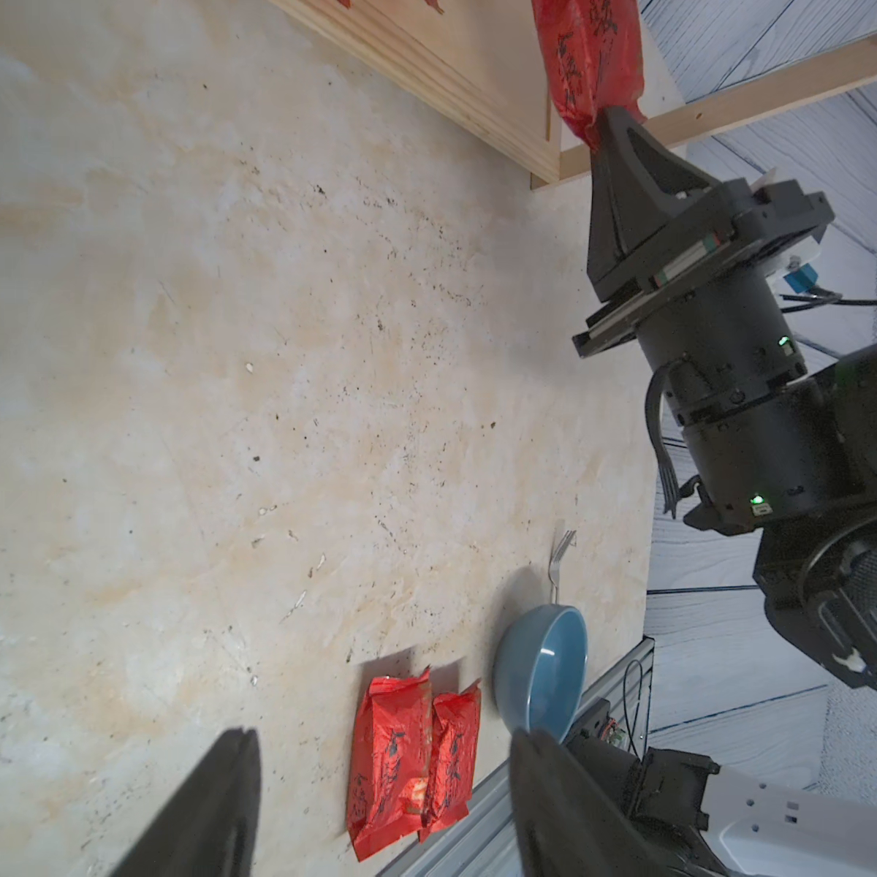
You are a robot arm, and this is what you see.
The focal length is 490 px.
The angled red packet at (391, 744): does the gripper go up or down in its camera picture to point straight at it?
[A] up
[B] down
[B]
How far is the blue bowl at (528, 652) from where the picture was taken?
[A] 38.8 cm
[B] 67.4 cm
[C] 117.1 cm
[A]
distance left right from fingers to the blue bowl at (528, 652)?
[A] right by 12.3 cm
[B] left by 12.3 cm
[A]
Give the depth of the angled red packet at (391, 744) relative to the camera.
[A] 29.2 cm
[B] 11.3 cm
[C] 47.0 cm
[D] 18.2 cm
[A]
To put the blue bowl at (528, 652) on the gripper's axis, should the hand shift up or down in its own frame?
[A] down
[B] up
[A]
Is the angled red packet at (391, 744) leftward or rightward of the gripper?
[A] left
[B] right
[B]
